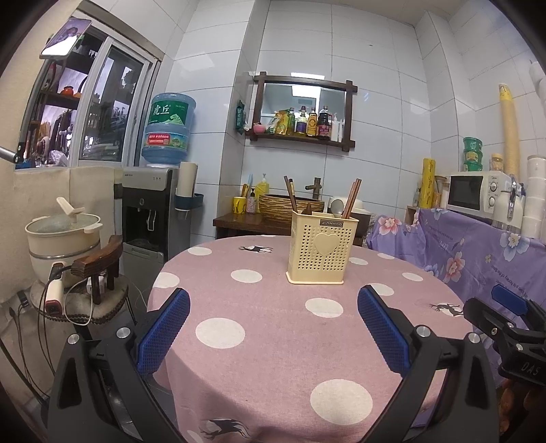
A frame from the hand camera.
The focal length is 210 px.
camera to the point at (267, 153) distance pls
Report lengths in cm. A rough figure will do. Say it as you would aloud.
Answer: one hundred forty-three centimetres
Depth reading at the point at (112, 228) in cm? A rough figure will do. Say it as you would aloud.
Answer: eighty-seven centimetres
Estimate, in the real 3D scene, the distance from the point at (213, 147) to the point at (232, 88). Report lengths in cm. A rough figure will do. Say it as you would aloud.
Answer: thirty-eight centimetres
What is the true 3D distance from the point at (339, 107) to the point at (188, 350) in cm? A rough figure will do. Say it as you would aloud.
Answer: one hundred sixty-three centimetres
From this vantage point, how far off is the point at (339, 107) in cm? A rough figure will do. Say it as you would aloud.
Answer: one hundred thirty-one centimetres
